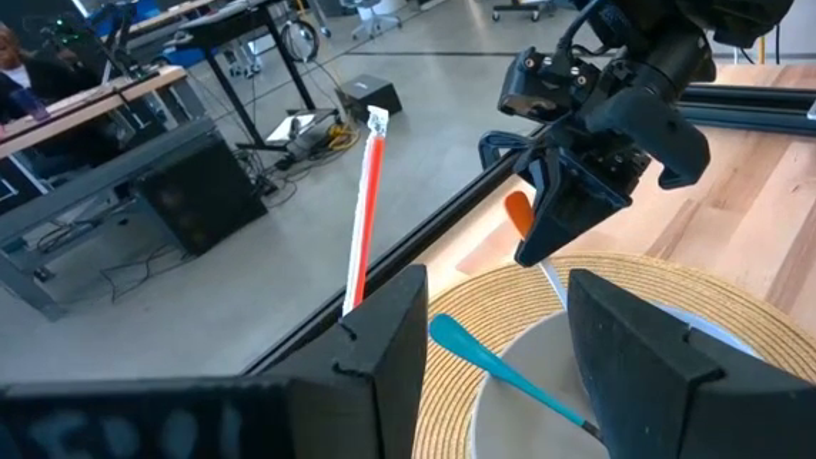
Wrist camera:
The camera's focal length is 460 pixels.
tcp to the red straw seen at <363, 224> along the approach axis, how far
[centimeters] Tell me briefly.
Roughly 11.3 centimetres.
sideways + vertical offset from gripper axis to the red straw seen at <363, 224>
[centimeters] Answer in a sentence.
It's 5.8 centimetres to the left and 3.0 centimetres down in the gripper's frame.
